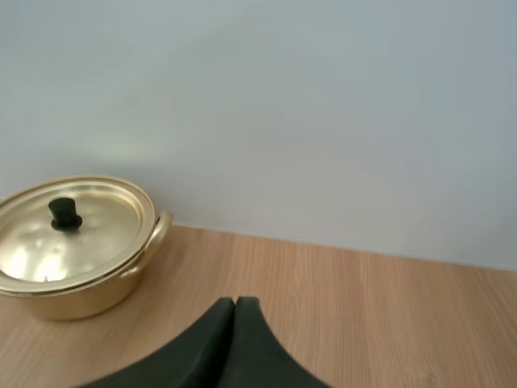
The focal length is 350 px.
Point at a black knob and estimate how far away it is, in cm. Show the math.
Pixel: (63, 207)
Edges: (62, 198), (68, 230)
Span in pixels = √((68 - 62)² + (230 - 198)²) = 33 px
Actual span ≈ 3.1 cm
Depth = focal length · actual span / span in pixels = 350 · 3.1 / 33 = 32.9 cm
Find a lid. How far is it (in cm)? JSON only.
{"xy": [65, 232], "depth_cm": 33.4}
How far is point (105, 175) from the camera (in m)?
0.432
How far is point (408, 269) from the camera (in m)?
0.446
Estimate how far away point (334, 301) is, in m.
0.398
